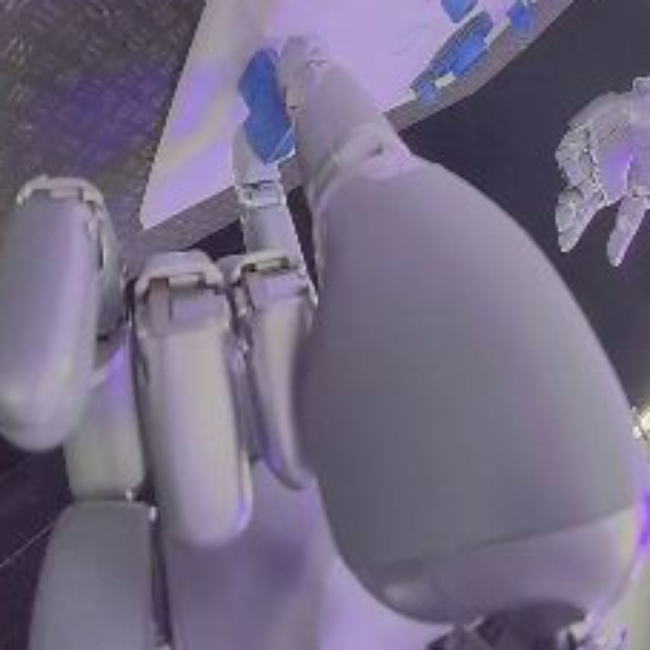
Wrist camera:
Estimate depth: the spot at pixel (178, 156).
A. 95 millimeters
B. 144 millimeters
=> B
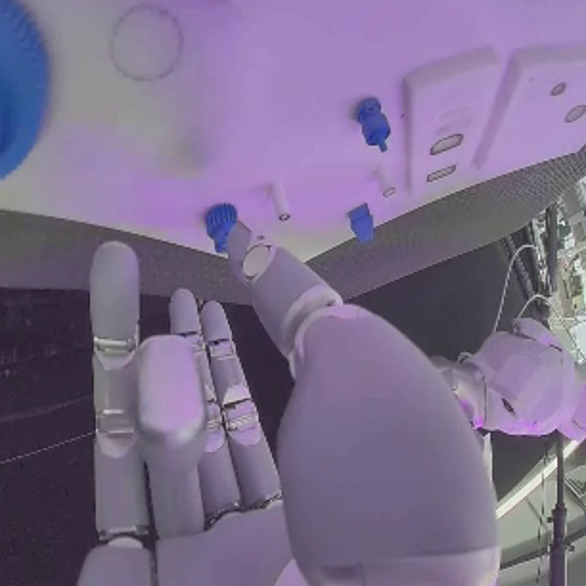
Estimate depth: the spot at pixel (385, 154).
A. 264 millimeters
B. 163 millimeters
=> B
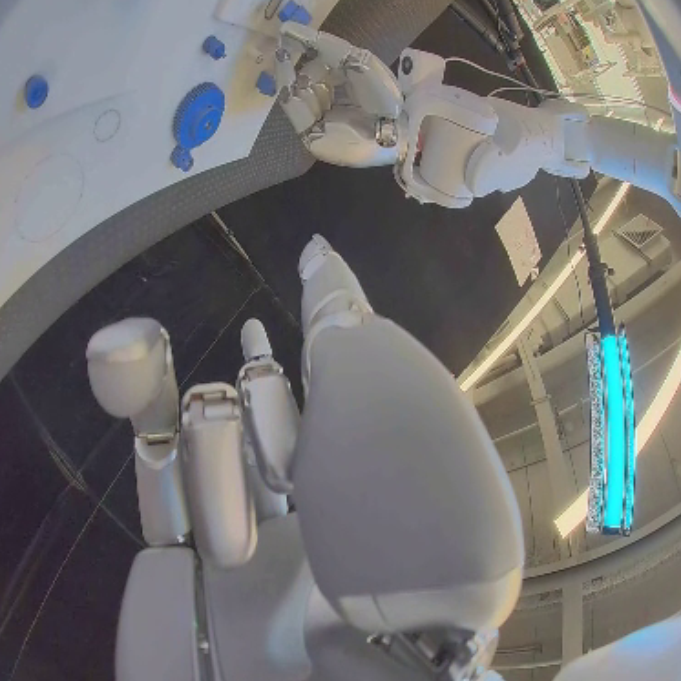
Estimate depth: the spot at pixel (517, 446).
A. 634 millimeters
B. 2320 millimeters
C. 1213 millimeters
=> B
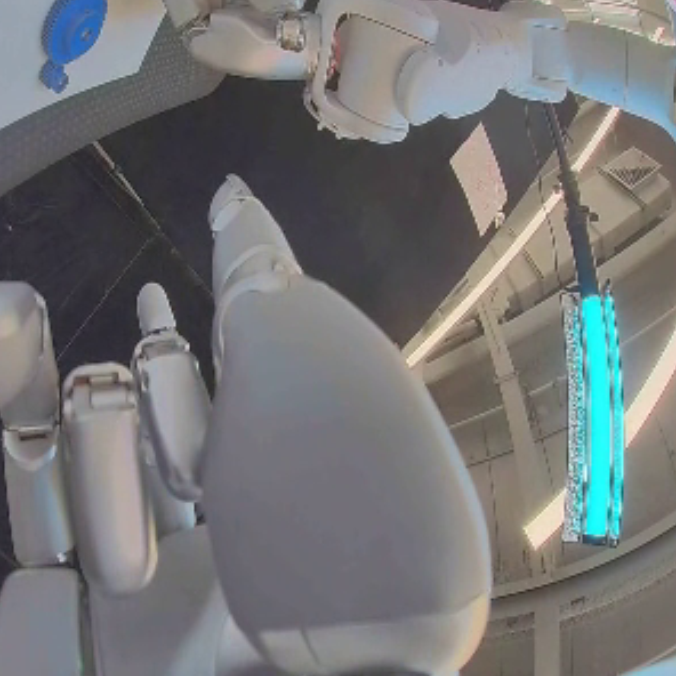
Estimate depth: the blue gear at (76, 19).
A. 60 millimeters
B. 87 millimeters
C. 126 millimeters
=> C
